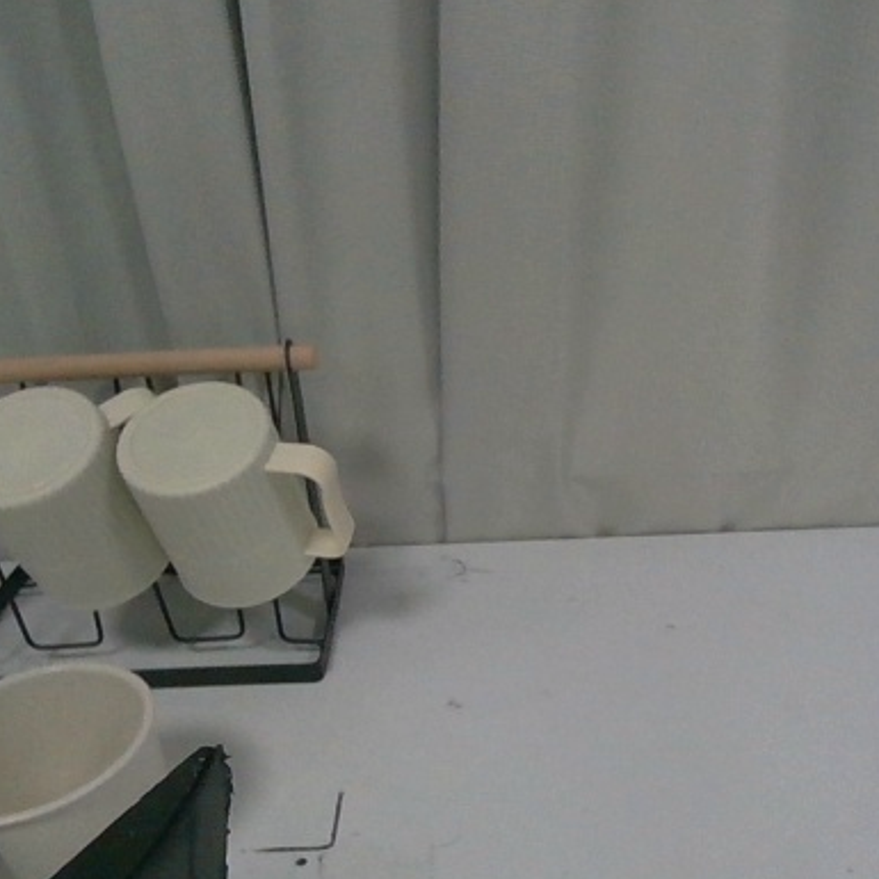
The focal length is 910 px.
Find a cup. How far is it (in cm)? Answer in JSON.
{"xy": [206, 466], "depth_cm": 42.2}
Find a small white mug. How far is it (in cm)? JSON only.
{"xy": [35, 469], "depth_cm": 42.2}
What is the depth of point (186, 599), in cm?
56.0
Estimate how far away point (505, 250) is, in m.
0.510
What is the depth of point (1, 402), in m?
0.445
